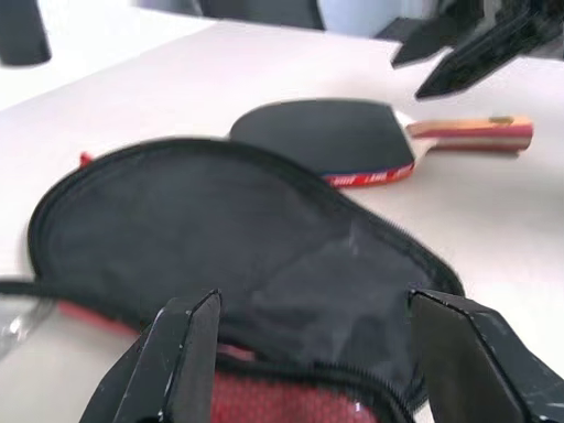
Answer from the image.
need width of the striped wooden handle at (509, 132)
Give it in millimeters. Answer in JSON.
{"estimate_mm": 25}
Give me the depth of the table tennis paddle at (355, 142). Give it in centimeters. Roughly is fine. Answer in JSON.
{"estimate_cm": 36}
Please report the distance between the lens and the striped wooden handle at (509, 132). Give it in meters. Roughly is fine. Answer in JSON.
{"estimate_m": 0.35}
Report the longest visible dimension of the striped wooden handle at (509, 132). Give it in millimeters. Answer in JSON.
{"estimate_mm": 97}
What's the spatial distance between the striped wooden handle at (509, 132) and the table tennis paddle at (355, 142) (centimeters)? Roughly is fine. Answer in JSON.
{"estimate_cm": 13}
